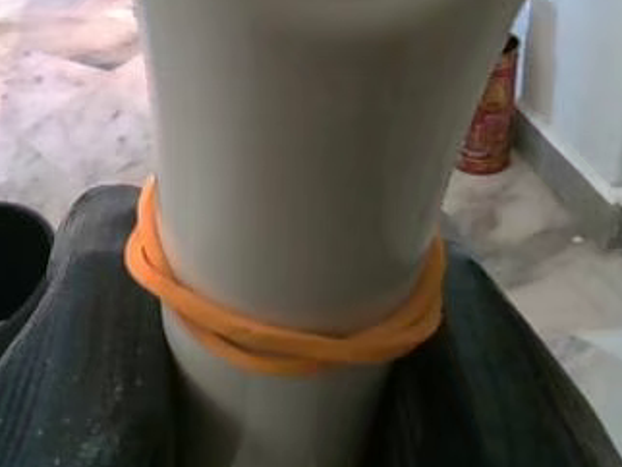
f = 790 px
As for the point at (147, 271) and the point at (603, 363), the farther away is the point at (603, 363).
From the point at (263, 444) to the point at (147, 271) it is 2 centimeters.
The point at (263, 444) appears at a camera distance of 7 centimeters.
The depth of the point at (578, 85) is 120 centimeters.
